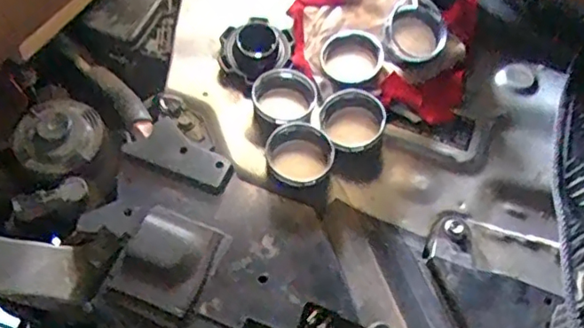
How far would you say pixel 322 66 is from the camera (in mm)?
481

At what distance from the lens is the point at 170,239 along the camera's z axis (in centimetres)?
38.8

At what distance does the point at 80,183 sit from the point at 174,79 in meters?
0.118

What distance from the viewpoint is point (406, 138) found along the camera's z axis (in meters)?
0.461

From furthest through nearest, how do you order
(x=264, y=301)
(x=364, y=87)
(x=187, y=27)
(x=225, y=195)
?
(x=187, y=27) > (x=364, y=87) > (x=225, y=195) > (x=264, y=301)

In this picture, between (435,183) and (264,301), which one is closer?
(264,301)

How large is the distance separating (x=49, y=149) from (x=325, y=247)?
8.94 inches

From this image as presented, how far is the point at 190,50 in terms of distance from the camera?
500 millimetres

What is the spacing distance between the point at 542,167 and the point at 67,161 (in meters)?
0.376

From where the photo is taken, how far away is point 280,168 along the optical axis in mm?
439

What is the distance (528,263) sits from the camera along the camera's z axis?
42.1 cm

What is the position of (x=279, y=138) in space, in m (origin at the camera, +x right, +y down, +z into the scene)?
(-0.010, -0.020, 0.446)

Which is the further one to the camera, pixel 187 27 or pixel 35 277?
pixel 187 27

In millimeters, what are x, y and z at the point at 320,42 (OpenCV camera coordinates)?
(25, -107, 498)

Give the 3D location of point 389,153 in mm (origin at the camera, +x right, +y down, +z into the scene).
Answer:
(78, -8, 455)

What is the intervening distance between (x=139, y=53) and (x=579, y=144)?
1.263 ft

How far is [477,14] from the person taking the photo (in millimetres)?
507

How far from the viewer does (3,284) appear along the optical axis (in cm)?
38.4

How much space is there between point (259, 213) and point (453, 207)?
14.8 cm

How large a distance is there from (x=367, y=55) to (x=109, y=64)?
0.228 meters

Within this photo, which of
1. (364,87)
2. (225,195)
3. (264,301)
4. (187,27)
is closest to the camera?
(264,301)

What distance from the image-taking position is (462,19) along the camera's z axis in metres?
0.500
